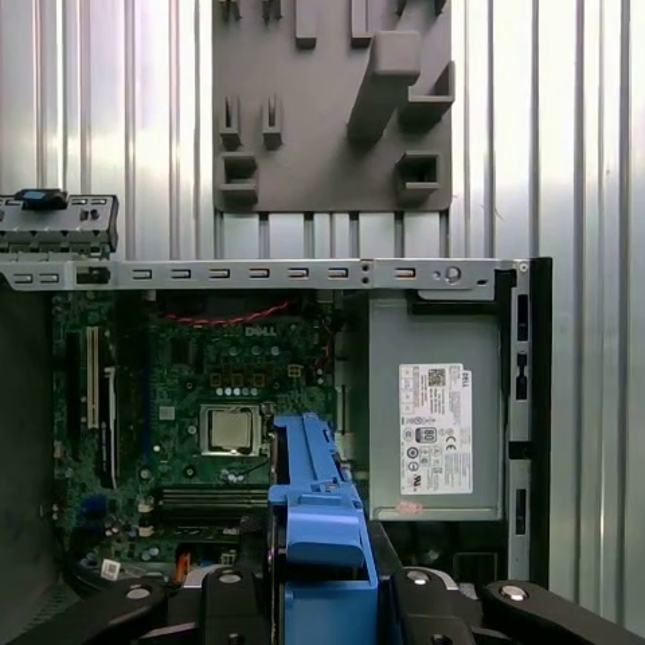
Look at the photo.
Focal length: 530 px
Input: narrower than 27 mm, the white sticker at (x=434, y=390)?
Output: Nope.
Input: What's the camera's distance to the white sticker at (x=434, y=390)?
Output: It's roughly 0.312 m from the lens.
